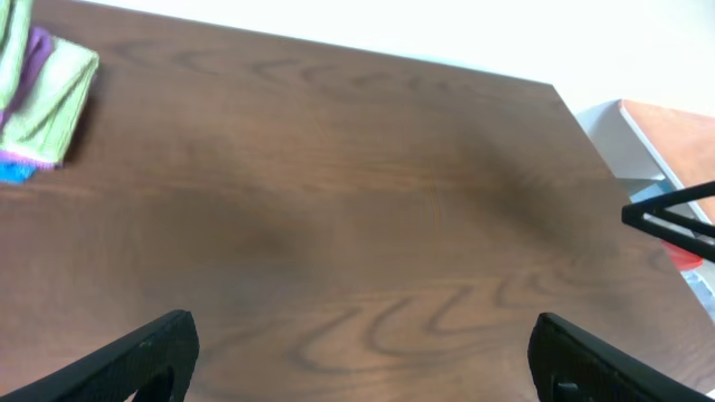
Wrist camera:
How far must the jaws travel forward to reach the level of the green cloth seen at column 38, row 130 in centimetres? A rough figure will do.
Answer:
about 30 cm
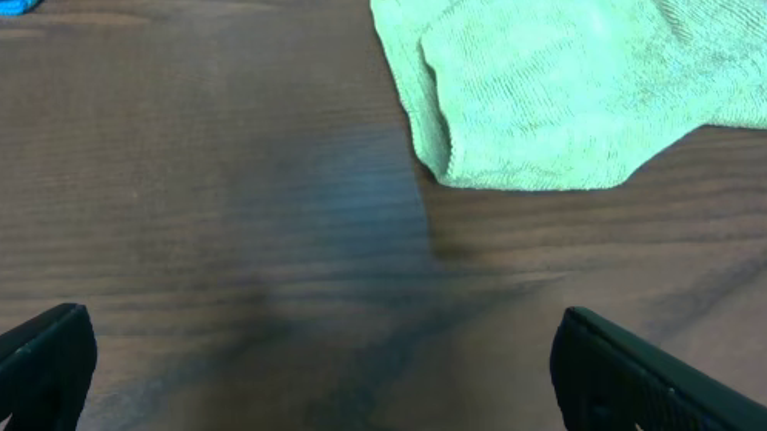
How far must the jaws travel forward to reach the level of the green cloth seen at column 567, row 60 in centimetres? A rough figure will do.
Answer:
about 17 cm
